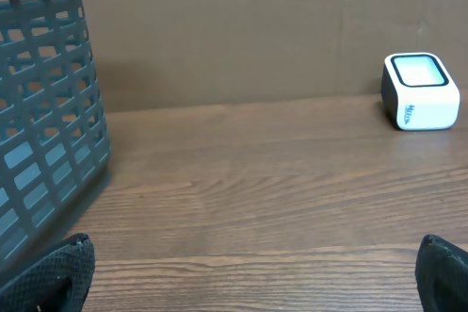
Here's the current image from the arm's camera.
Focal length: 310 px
lateral gap from the jaws to the grey plastic basket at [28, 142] = 193 mm left.
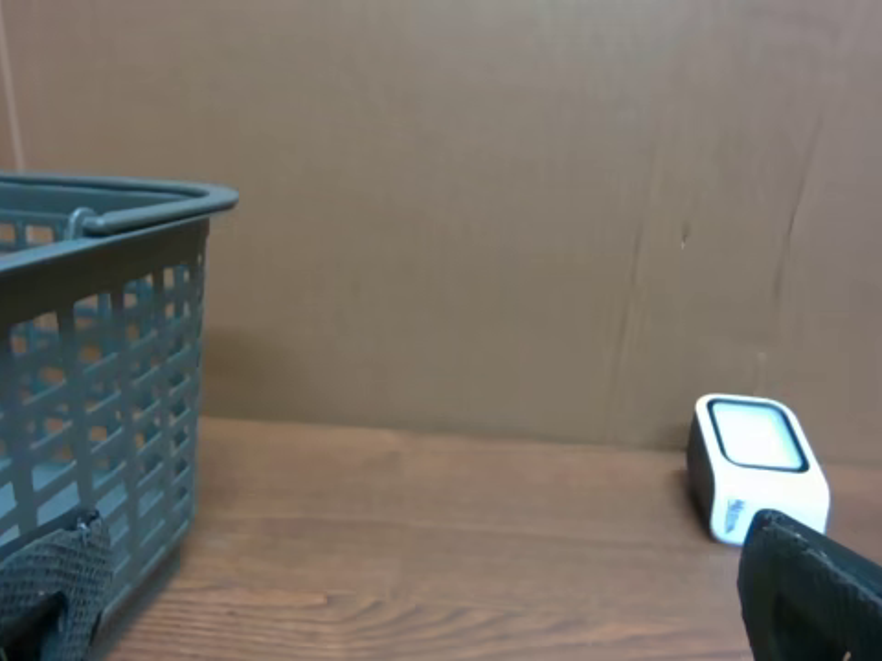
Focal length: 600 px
lateral gap from the jaws to the grey plastic basket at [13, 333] = 168 mm left.
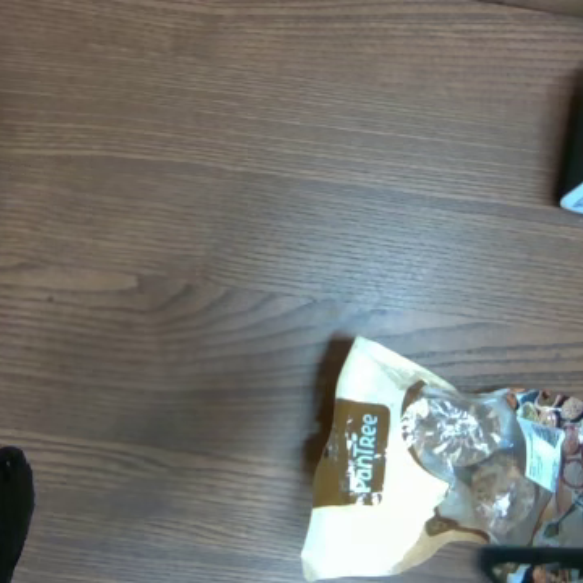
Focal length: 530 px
lateral gap from the jaws to the packet = 142 mm right.
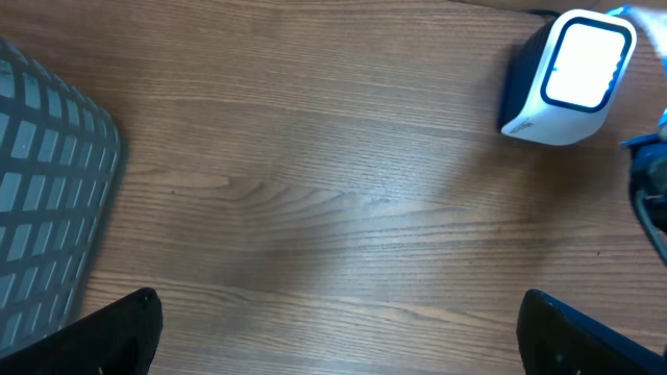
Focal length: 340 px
lateral gap from the jaws to the grey plastic basket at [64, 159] = 221 mm left.
